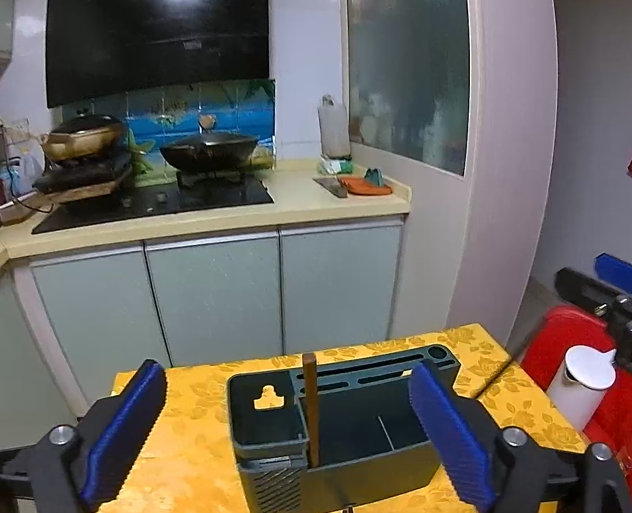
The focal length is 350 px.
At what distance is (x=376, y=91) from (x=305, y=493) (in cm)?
120.2

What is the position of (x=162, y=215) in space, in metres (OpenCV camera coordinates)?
(-0.416, -0.115, 0.879)

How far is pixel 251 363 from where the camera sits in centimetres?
52.7

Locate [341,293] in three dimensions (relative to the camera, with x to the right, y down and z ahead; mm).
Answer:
(82, 116, 1083)

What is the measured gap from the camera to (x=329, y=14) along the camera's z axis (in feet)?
3.954

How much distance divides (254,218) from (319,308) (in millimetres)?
362

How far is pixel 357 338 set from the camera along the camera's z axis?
118.3 cm

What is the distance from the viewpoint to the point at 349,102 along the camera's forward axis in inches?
54.01

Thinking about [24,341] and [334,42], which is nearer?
[24,341]

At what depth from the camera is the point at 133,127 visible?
3.837ft

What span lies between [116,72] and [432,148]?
1.075m

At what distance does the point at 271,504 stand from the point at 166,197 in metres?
0.956

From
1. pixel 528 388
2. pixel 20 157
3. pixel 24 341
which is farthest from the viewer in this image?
pixel 20 157

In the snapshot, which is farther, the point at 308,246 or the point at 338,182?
the point at 338,182

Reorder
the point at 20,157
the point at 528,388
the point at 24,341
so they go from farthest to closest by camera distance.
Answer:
the point at 20,157 > the point at 24,341 > the point at 528,388

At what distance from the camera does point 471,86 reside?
66.0 cm

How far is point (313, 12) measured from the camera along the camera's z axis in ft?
3.886

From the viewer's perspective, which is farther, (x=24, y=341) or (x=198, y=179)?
(x=198, y=179)

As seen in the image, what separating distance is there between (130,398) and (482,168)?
810mm

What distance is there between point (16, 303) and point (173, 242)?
547 millimetres

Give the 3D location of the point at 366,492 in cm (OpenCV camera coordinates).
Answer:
(5.8, 24.2, 29.6)

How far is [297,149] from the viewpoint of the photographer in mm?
1421

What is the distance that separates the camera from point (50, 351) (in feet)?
2.819
